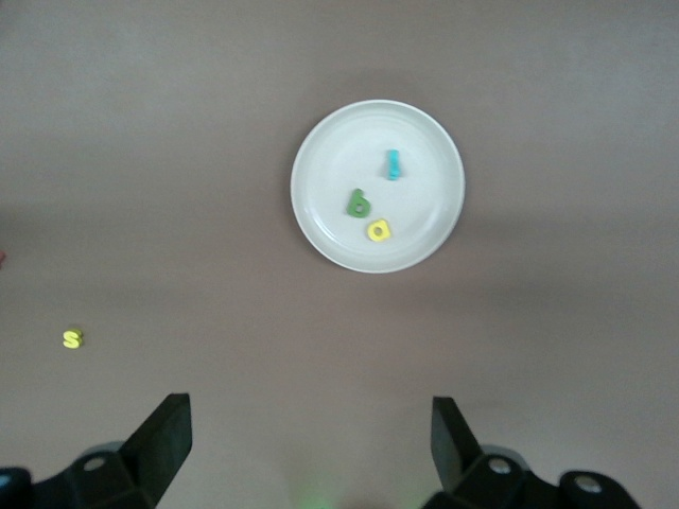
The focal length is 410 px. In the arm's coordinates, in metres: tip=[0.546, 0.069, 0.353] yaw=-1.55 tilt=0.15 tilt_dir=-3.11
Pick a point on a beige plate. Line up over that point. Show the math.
Beige plate: pixel (318, 228)
Spot straight below the gripper: (329, 229)
Offset right in the image ≈ -0.014 m
Offset up in the image ≈ 0.002 m
Image right, in the arm's axes = (cos(yaw), sin(yaw)) = (cos(-1.55), sin(-1.55)) = (0.021, -1.000)
Image up, in the arm's axes = (-sin(yaw), cos(yaw)) = (1.000, 0.021)
Move = offset right × image right + offset up × image up = -0.014 × (0.021, -1.000) + 0.002 × (1.000, 0.021) = (0.002, 0.014) m
Goal = tip + move = (0.546, 0.069) + (0.002, 0.014) = (0.548, 0.083) m
Length of the move = √(0.002² + 0.014²) = 0.014 m
Lined up already (within 0.02 m)? 0.014 < 0.02, so yes
